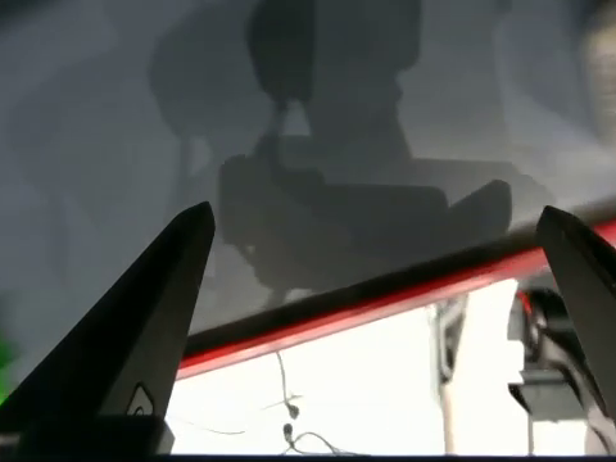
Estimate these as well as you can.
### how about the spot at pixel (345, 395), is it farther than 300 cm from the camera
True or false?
False.

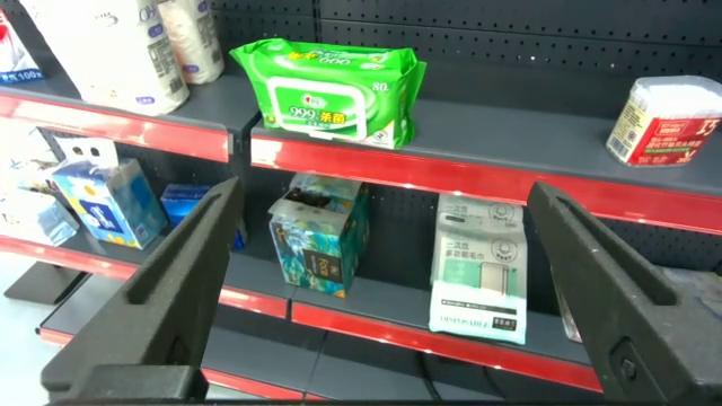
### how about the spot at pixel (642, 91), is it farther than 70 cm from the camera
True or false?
False.

